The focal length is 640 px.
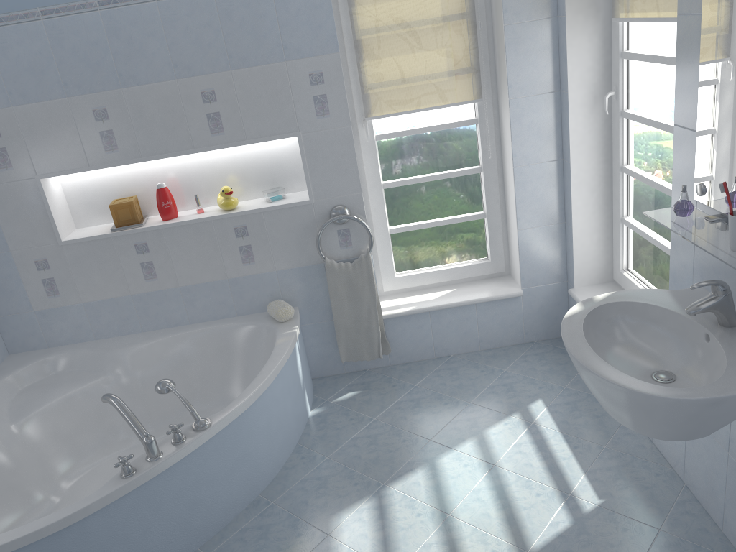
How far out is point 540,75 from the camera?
3.01 metres

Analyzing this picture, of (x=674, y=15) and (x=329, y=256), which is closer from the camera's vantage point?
(x=674, y=15)

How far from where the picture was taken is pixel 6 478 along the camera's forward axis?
8.96 ft

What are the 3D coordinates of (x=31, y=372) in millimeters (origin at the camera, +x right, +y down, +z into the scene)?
(-1702, 490, 3228)

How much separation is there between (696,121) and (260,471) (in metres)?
2.11

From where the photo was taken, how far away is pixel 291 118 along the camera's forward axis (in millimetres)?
3011

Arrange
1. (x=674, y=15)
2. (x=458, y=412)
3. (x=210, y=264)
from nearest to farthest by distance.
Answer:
(x=674, y=15), (x=458, y=412), (x=210, y=264)

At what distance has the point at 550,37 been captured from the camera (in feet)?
9.69

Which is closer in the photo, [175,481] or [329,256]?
[175,481]

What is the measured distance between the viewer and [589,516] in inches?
92.2

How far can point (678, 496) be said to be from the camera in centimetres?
237

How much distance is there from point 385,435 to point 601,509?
1.00 meters

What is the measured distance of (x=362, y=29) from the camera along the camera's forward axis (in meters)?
3.05

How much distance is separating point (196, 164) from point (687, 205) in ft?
7.55

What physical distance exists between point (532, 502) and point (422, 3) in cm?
226

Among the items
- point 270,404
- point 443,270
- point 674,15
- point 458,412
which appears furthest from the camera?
point 443,270

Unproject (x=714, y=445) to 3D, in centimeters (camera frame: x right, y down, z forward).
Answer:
(117, 57, 215)

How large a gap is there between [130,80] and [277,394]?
1.57 metres

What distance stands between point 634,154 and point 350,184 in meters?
1.32

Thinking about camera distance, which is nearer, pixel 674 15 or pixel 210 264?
pixel 674 15

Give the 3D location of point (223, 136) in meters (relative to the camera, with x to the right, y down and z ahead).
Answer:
(-0.68, -0.66, 3.02)

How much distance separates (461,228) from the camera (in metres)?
3.49

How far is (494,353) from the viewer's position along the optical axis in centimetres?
349
